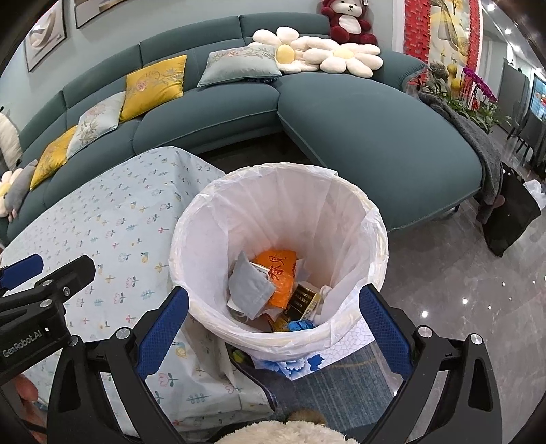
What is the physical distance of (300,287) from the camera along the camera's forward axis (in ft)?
1.145

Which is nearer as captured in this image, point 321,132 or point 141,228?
point 141,228

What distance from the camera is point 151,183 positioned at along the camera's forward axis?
0.351 m

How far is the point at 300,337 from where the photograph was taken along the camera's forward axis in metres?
0.151

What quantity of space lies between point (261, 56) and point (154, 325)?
3.988 ft

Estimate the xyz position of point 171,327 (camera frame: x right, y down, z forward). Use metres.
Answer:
(-0.050, 0.047, 0.086)

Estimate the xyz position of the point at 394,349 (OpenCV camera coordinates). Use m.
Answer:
(0.049, 0.049, 0.066)

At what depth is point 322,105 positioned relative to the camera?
2.005 ft

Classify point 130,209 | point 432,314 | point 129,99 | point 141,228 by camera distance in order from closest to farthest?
point 141,228, point 130,209, point 432,314, point 129,99

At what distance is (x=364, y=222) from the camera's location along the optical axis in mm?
236

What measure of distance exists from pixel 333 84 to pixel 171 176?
80.6 cm

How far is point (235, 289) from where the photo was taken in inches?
12.91

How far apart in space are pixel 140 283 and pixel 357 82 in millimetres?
1104

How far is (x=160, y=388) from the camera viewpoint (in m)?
0.146

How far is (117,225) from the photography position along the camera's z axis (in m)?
0.294

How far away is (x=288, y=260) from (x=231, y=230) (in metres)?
0.120

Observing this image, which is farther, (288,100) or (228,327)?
(288,100)

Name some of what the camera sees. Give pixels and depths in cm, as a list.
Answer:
- orange wrapper [278,277]: 34.7 cm
- blue scrap [300,324]: 28.5 cm
- white-lined round trash bin [280,260]: 38.6 cm
- grey pouch [249,287]: 31.4 cm
- teal sectional sofa [358,137]: 47.8 cm
